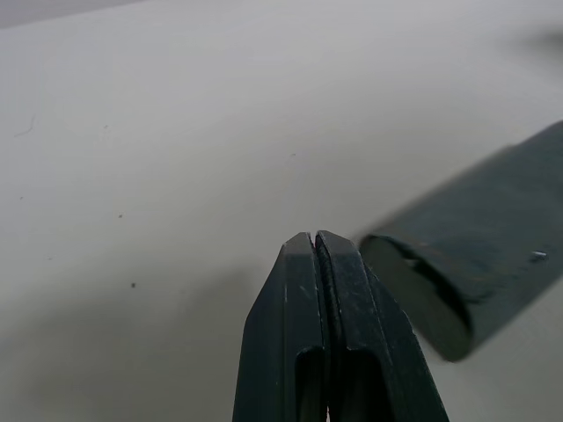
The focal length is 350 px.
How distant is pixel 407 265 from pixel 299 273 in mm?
66

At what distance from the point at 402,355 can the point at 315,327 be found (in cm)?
1.5

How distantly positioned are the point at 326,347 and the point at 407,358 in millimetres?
14

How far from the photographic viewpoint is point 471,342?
0.378 ft

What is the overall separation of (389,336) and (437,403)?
12 millimetres

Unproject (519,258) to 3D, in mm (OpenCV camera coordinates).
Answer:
(84, 16, 121)

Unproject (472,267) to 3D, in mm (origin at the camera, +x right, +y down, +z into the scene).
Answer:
(64, 19, 116)

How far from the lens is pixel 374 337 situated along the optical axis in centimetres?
5.9

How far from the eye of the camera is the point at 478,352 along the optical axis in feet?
0.41

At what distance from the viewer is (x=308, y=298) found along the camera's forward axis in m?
0.07

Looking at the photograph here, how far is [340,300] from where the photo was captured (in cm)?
6.4

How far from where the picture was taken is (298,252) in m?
0.08

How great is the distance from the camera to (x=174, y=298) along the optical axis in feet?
0.45

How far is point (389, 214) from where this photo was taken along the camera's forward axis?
0.558 feet

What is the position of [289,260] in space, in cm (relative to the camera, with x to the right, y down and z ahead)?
(0.2, 1.0, 7.4)

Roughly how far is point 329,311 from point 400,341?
0.01m

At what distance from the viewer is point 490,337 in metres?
0.13
